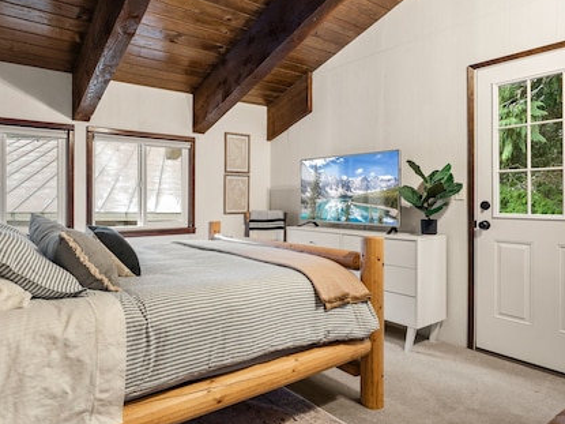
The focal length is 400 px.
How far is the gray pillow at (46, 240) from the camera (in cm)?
199.5
